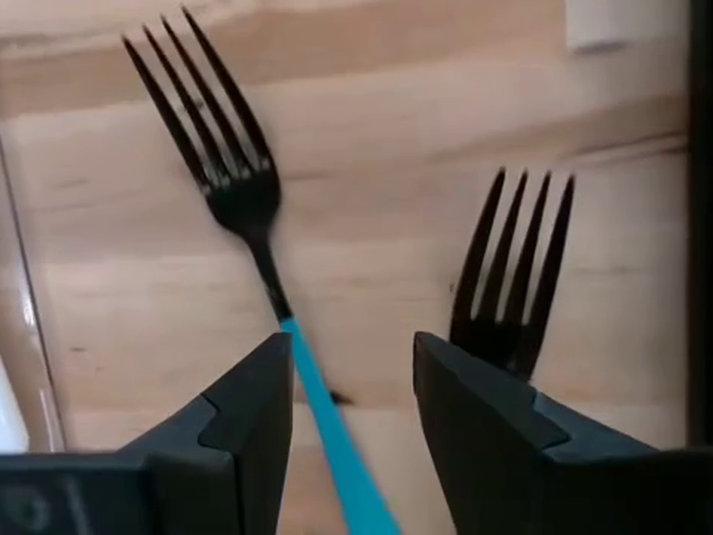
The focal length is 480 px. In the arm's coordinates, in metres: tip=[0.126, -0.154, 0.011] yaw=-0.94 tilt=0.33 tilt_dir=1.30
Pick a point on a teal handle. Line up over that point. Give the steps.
Teal handle: pixel (327, 416)
Where the gripper would land: (369, 327)
Gap right in the image ≈ -0.012 m
Gap up in the image ≈ -0.026 m
Image right, in the arm's axes = (cos(yaw), sin(yaw)) = (cos(-0.94), sin(-0.94)) = (0.590, -0.808)
Image up, in the arm's axes = (-sin(yaw), cos(yaw)) = (0.808, 0.590)
Move = gap right * image right + gap up * image up = -0.012 * (0.590, -0.808) + (-0.026) * (0.808, 0.590) = (-0.028, -0.006) m
Target = tip + move = (0.126, -0.154) + (-0.028, -0.006) = (0.098, -0.160) m
Distance to move = sqrt((-0.028)^2 + (-0.006)^2) = 0.029 m
Lined up before the move (within 0.02 m)? 0.029 >= 0.02, so no
